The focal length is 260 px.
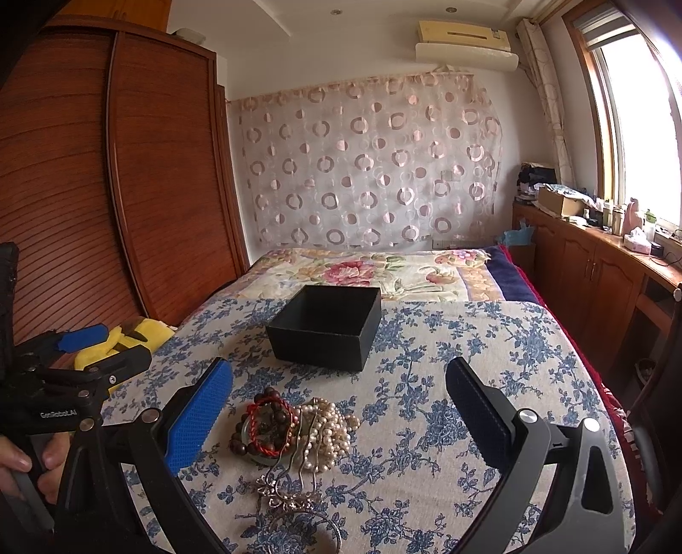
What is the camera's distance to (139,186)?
2.442ft

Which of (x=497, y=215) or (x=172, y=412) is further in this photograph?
(x=497, y=215)

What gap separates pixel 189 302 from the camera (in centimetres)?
107.8

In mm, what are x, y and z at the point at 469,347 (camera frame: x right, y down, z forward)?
(175, 82, 320)

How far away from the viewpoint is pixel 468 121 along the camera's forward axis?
1.604 meters

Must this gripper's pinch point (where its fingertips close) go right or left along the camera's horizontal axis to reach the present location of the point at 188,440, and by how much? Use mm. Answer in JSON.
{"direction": "left", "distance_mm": 52}

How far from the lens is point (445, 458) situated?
187 mm

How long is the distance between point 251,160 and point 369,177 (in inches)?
42.20

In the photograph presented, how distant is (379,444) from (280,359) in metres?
0.185

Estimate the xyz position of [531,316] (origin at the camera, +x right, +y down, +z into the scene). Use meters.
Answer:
(0.317, 0.049, 0.349)

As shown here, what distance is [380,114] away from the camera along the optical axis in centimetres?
174.5

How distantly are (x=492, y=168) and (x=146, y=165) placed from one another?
2291mm

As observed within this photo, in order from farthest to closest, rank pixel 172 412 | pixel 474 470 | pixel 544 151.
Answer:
1. pixel 544 151
2. pixel 474 470
3. pixel 172 412

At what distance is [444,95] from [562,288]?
166.6cm

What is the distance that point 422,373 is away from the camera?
29.4 centimetres

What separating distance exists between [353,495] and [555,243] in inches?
70.80

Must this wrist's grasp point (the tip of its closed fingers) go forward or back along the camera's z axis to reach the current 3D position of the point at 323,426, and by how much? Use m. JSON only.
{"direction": "forward", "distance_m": 0.090}

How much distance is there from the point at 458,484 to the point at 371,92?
230.5cm

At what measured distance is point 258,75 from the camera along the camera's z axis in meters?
1.727

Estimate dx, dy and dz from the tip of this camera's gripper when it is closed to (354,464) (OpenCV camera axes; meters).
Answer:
(0.012, 0.124, 0.069)

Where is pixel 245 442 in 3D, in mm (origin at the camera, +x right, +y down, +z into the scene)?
(-94, 154, 216)

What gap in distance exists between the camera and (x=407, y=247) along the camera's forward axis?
86.21 inches

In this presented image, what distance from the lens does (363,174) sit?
199.5 centimetres

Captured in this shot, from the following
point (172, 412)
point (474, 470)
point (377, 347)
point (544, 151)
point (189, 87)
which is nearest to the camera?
point (172, 412)

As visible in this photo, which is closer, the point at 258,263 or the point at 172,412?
the point at 172,412

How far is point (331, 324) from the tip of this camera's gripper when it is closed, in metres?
0.288

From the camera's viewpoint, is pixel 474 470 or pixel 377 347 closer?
pixel 474 470
